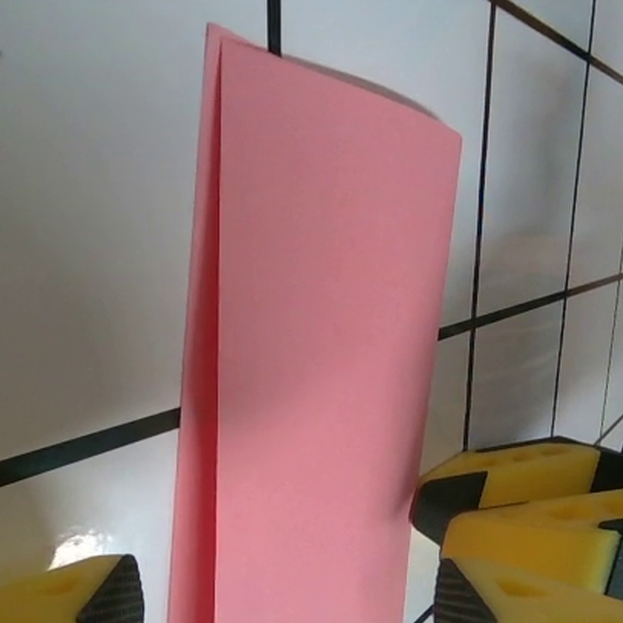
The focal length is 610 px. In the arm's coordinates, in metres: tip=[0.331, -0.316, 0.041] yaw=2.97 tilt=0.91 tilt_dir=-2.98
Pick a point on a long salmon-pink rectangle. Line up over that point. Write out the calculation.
Long salmon-pink rectangle: at (312, 373)
Where the gripper would land: (159, 525)
Error right in the image ≈ 0.045 m
Error up in the image ≈ 0.021 m
Image right, in the arm's axes = (cos(yaw), sin(yaw)) = (cos(2.97), sin(2.97)) = (-0.985, 0.171)
Image up, in the arm's axes = (-sin(yaw), cos(yaw)) = (-0.171, -0.985)
Move = error right * image right + error up * image up = 0.045 * (-0.985, 0.171) + 0.021 * (-0.171, -0.985) = (-0.048, -0.013) m
Target = tip + move = (0.331, -0.316) + (-0.048, -0.013) = (0.283, -0.329) m
Length of the move = sqrt((-0.048)^2 + (-0.013)^2) = 0.050 m
Already lined up (within 0.02 m)? 0.050 >= 0.02, so no
